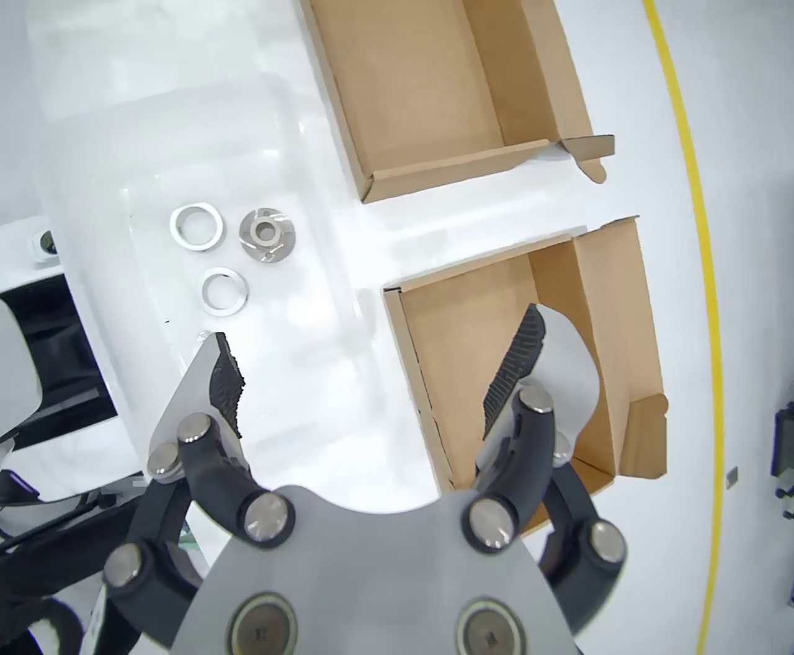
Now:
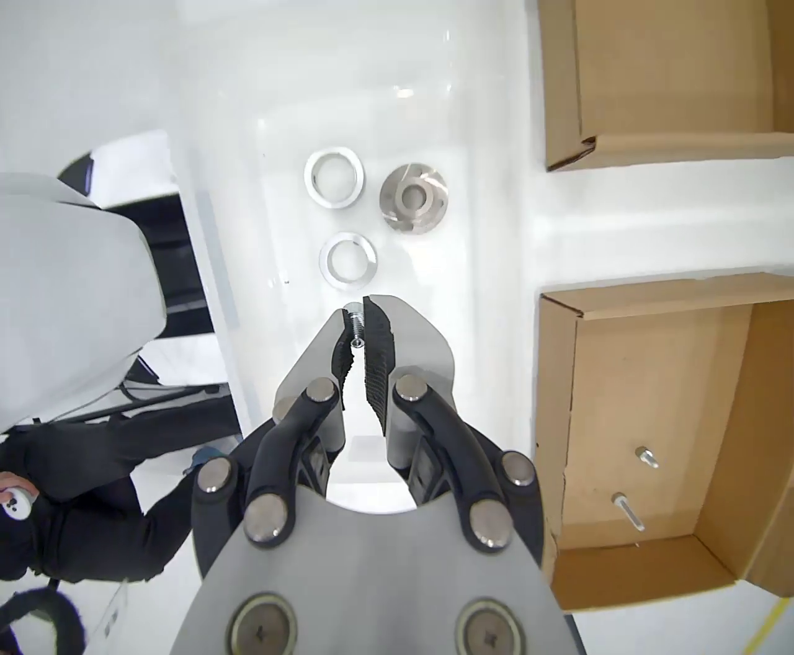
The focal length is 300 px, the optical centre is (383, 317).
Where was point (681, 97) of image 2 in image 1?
[438, 142]
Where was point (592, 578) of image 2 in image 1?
hidden
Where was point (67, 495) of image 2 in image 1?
out of view
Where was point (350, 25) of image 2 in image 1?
[193, 116]
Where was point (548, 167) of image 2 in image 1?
[361, 199]
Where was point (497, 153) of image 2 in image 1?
[325, 194]
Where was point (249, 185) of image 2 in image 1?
[119, 243]
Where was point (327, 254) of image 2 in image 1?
[202, 289]
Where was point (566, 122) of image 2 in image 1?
[357, 166]
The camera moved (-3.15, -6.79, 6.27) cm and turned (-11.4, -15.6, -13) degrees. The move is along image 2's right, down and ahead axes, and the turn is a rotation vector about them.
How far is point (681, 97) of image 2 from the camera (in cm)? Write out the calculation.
Match in image 1: (438, 142)
Lens distortion: too large to triangulate
Depth by eye ≈ 20.4 cm
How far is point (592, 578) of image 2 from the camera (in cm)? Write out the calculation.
Match in image 1: hidden, so can't triangulate
Depth by eye ≈ 29.6 cm
